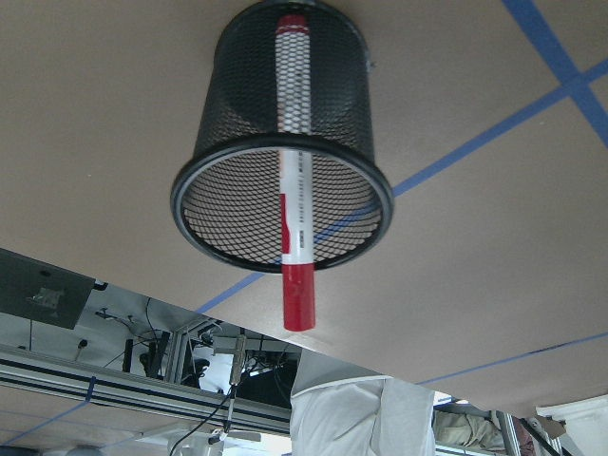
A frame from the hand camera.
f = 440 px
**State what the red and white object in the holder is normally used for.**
It is normally used for writing or drawing.

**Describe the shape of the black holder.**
It is a cylinder with a round, open rim.

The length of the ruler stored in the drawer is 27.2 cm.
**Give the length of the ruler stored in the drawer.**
27.2 cm

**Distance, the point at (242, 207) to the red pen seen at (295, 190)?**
4.3 centimeters.

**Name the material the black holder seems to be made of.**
Metal mesh

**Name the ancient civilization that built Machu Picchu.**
Machu Picchu was built by the Inca civilization.

